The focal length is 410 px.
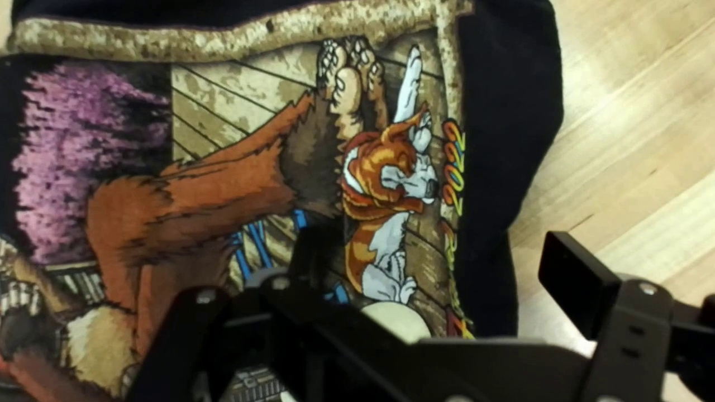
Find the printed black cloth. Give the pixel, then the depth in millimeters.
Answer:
[268,162], 166 millimeters

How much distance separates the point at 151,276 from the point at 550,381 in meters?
0.142

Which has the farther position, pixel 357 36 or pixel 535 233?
pixel 535 233

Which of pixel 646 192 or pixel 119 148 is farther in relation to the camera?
pixel 646 192

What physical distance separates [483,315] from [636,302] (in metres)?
0.073

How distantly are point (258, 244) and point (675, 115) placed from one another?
0.615 feet

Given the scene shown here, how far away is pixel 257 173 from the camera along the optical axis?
165 mm

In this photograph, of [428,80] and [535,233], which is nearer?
[428,80]

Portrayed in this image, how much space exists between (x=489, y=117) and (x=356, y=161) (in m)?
0.055

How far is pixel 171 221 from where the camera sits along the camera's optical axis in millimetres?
161

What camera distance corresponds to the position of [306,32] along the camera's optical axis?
0.165 m

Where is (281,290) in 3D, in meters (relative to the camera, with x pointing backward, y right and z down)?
(-0.110, -0.021, 0.024)

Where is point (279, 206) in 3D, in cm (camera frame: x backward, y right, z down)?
(-16.6, -3.2, 0.2)

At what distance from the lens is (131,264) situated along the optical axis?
0.159 m

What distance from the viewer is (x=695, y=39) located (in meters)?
0.177

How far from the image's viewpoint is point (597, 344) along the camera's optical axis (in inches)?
3.38

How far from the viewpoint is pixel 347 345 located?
0.083 meters

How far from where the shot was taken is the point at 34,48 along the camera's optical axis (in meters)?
0.153
